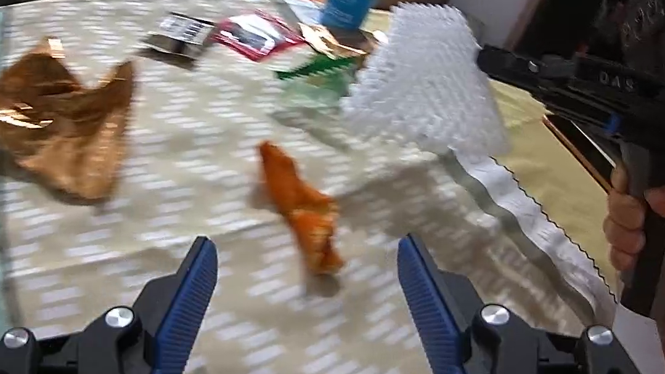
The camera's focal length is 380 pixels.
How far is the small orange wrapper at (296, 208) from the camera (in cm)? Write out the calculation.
Actual size ≈ 2.5 cm
Edge pixels: (281, 217), (325, 194)
Apparent size = √((325 − 281)² + (217 − 194)²) = 50 px
Distance from the camera = focal length × actual size / apparent size = 380 × 2.5 / 50 = 19.0 cm
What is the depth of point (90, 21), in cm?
25.8
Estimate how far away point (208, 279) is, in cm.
10.5
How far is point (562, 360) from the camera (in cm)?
5.9
